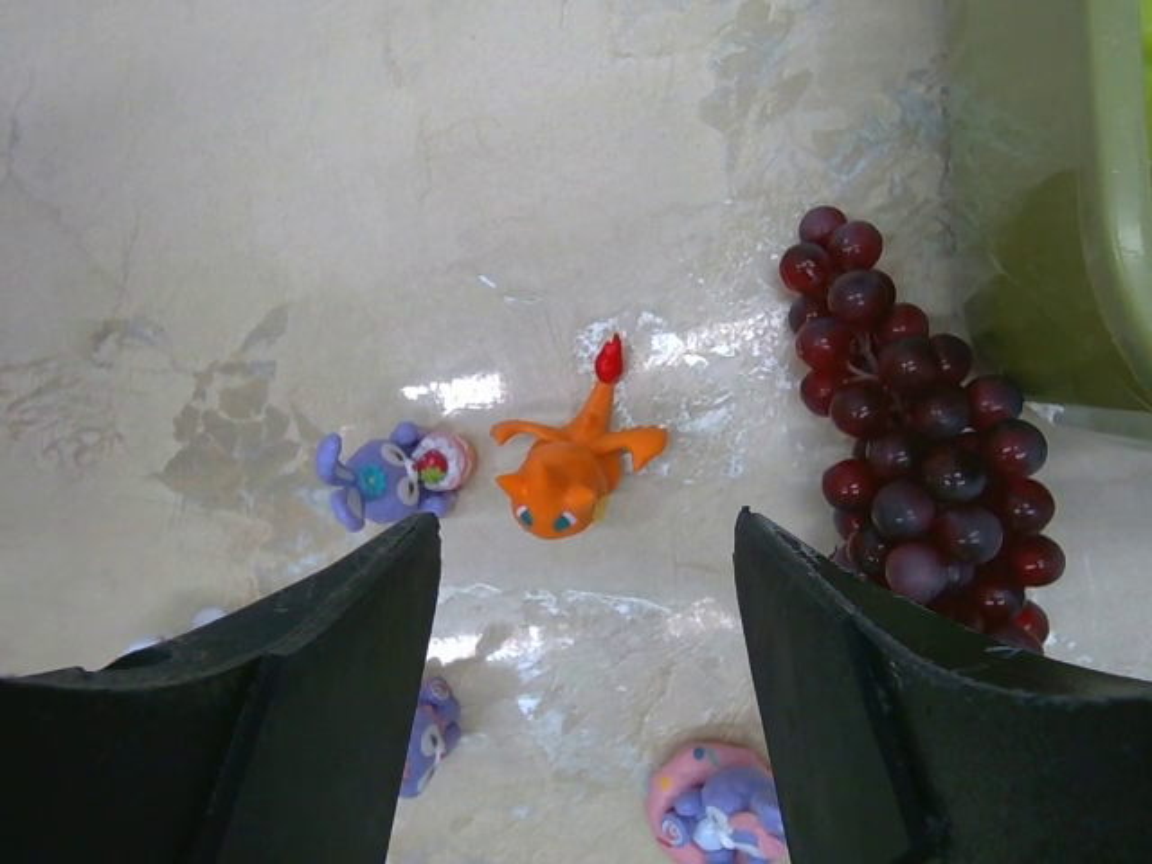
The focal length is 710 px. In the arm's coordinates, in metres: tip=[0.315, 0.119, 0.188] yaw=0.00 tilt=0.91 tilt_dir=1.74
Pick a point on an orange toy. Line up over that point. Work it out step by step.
Orange toy: at (569, 472)
Going straight down, the gripper lands at: (671, 489)
Error right in the picture ≈ -0.033 m
Error up in the picture ≈ 0.009 m
Picture right, in the arm's axes = (cos(yaw), sin(yaw)) = (cos(0.00), sin(0.00)) = (1.000, 0.000)
Picture up, in the arm's axes = (-sin(yaw), cos(yaw)) = (0.000, 1.000)
Move = error right · picture right + error up · picture up = -0.033 · (1.000, 0.000) + 0.009 · (0.000, 1.000) = (-0.033, 0.009) m
Goal = tip + move = (0.315, 0.119) + (-0.033, 0.009) = (0.282, 0.128) m
Distance to move = √((-0.033)² + 0.009²) = 0.034 m
Lined up to begin with (within 0.02 m)? 0.034 ≥ 0.02, so no
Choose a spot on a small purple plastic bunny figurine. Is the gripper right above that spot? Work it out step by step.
Small purple plastic bunny figurine: at (434, 738)
Going straight down, the gripper lands at: (671, 489)
Error right in the picture ≈ -0.101 m
Error up in the picture ≈ -0.109 m
Picture right, in the arm's axes = (cos(yaw), sin(yaw)) = (cos(0.00), sin(0.00)) = (1.000, 0.000)
Picture up, in the arm's axes = (-sin(yaw), cos(yaw)) = (0.000, 1.000)
Move = error right · picture right + error up · picture up = -0.101 · (1.000, 0.000) + (-0.109) · (0.000, 1.000) = (-0.101, -0.109) m
Goal = tip + move = (0.315, 0.119) + (-0.101, -0.109) = (0.214, 0.010) m
Distance to move = √((-0.101)² + (-0.109)²) = 0.149 m
Lined up (within 0.02 m)? 0.149 ≥ 0.02, so no
